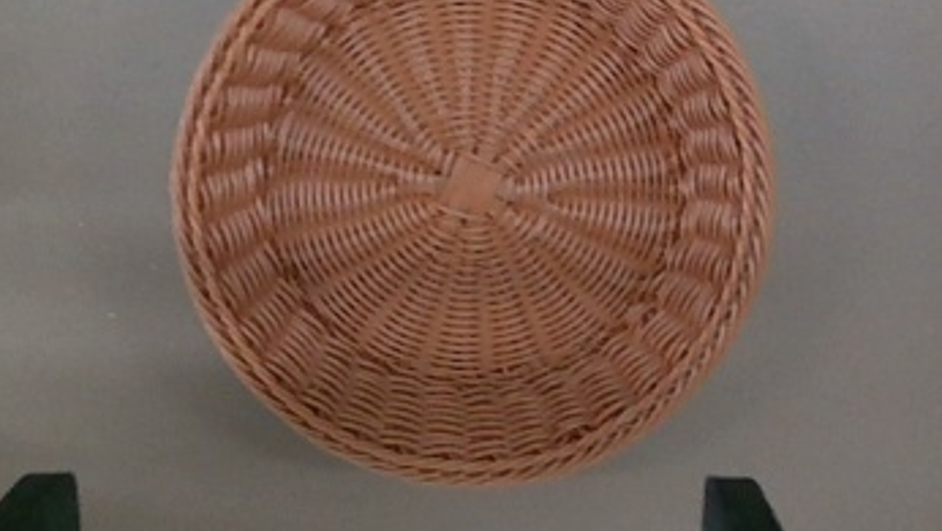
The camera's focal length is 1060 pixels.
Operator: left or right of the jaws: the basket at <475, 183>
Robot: right
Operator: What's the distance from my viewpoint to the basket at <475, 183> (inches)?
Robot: 21.8
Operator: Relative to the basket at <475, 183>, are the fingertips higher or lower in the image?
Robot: lower
